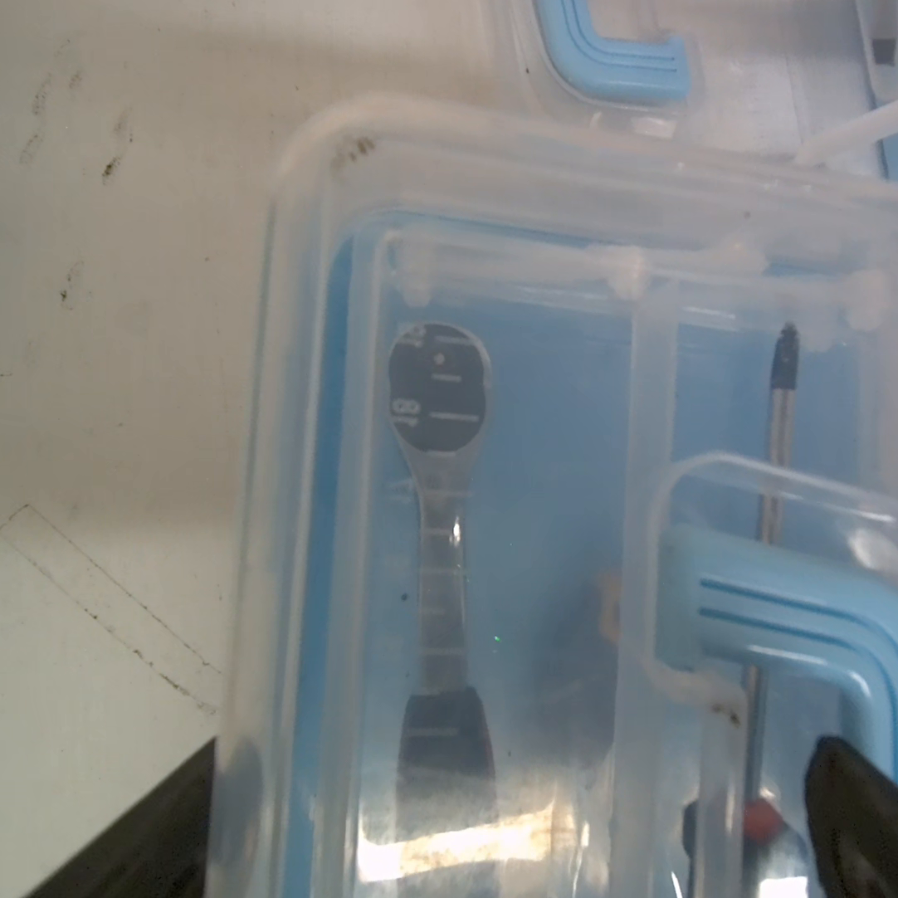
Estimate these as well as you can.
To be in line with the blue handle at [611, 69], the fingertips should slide 33 mm to the right.
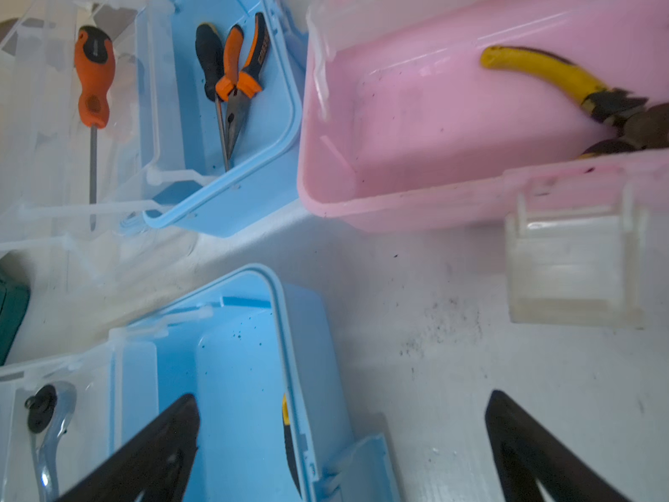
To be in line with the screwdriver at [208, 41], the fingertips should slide 136 mm to the left.
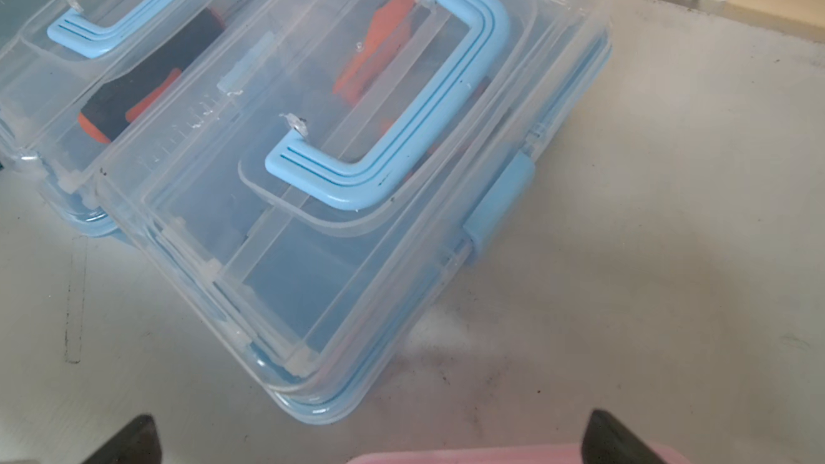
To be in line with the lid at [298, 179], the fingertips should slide 25 mm to the left.
